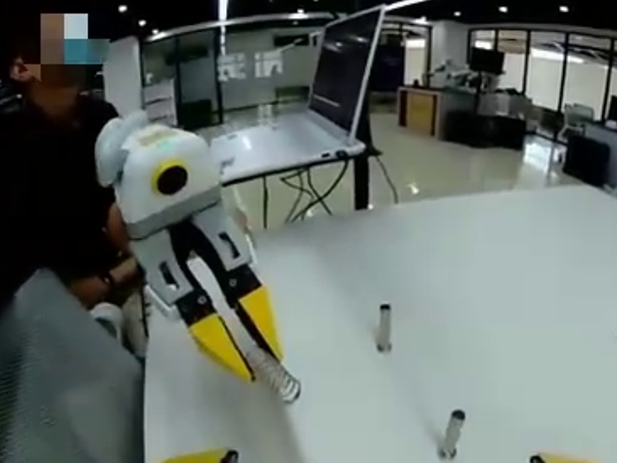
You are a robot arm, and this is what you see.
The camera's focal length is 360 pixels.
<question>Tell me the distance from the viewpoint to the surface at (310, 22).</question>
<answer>Approximately 210.7 in</answer>
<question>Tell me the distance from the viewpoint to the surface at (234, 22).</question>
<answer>Approximately 209.2 in</answer>
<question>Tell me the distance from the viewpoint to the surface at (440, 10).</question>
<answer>Approximately 204.9 in</answer>
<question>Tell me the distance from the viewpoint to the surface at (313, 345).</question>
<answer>Approximately 15.1 in</answer>
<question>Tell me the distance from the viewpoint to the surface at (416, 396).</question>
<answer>Approximately 11.9 in</answer>
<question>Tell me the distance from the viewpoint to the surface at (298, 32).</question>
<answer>Approximately 213.4 in</answer>
